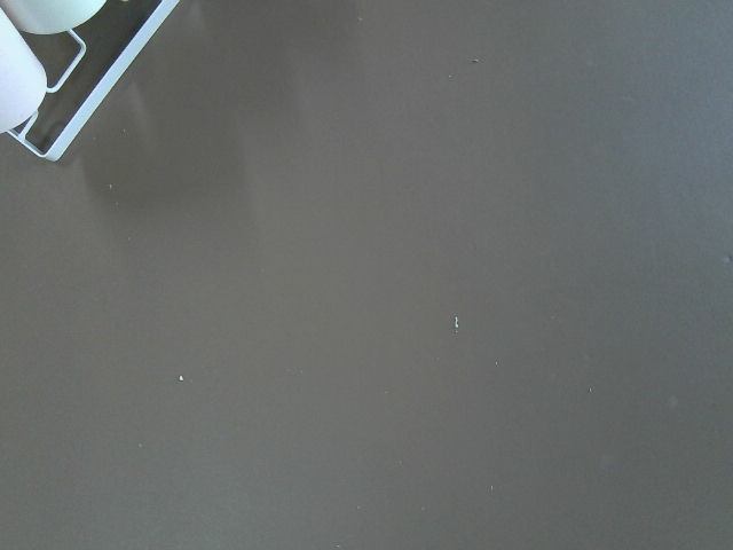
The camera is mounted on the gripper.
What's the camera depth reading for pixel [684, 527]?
0.387 m.
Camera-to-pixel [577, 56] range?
0.391 m.
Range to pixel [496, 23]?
0.392 m.
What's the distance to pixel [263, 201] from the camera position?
0.396 m.
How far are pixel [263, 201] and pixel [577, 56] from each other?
0.254 m.
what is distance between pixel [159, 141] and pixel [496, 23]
0.265 m.
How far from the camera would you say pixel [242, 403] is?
0.395 m.
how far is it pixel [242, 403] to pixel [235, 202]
0.150 m.
